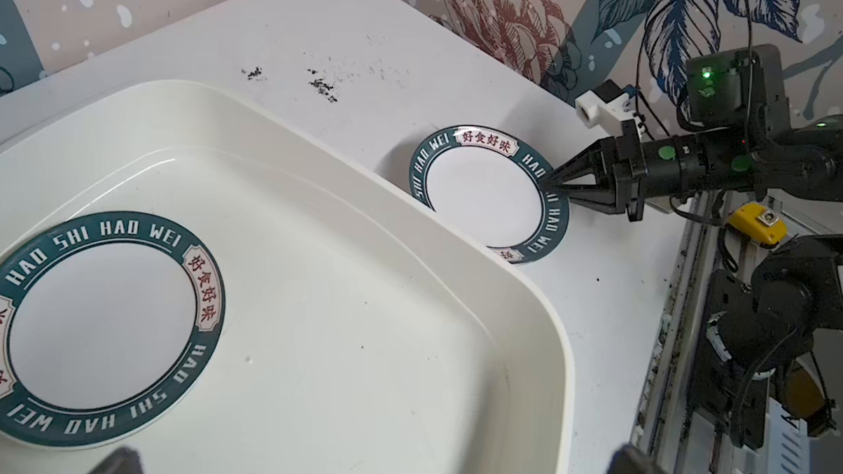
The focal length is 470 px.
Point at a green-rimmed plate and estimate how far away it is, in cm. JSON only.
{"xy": [97, 314], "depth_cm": 39.2}
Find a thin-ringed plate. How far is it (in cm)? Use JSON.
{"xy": [475, 170], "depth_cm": 55.6}
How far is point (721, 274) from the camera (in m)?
0.58
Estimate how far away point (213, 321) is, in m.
0.40
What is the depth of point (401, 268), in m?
0.47
